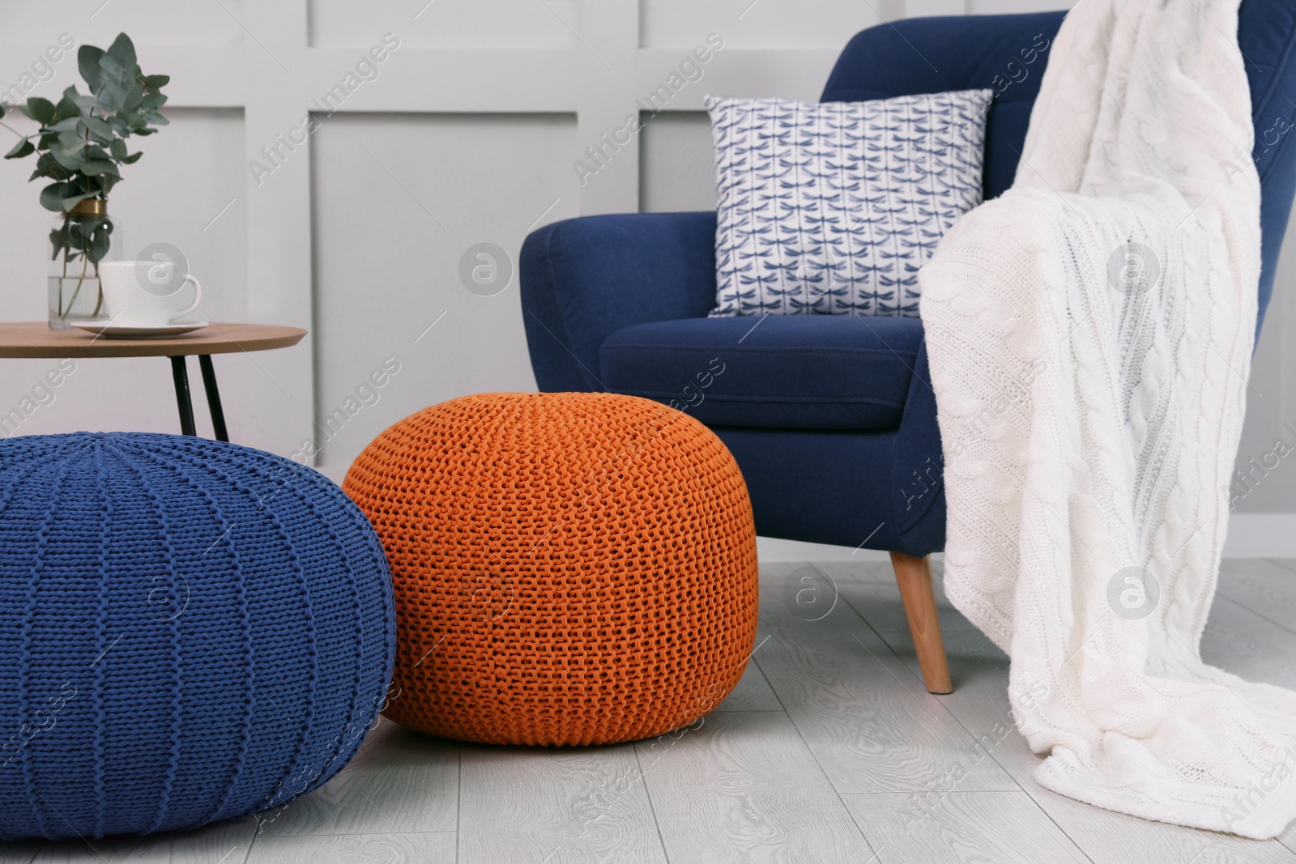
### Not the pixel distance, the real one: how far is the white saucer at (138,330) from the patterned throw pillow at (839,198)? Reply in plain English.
It comes to 1.02 m.

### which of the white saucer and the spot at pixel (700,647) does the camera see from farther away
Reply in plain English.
I think the white saucer.

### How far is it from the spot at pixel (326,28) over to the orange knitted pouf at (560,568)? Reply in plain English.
They're about 1.58 m apart.

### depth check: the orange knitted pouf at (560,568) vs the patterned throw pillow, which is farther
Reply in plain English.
I think the patterned throw pillow.

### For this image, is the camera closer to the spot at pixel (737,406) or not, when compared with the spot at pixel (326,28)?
Yes

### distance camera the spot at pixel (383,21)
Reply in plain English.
3.24 m or so.

